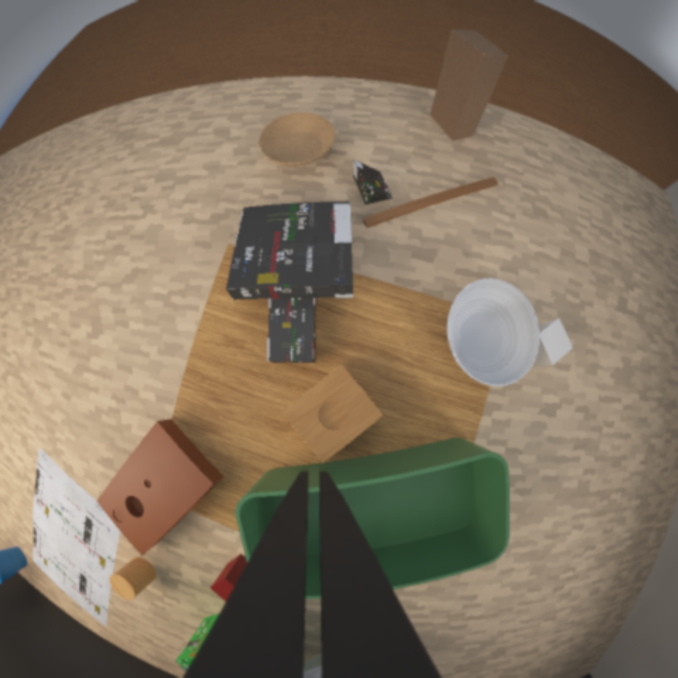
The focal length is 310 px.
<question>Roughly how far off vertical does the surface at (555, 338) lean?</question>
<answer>90 degrees</answer>
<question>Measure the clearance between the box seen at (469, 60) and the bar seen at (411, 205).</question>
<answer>80 millimetres</answer>
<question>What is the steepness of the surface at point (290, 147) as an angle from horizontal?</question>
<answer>0 degrees</answer>
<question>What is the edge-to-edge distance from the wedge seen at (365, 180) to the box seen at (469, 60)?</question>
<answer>134 millimetres</answer>
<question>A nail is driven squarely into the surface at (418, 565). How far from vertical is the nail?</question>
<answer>90 degrees</answer>
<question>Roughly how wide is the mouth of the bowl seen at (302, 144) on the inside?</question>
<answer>101 millimetres</answer>
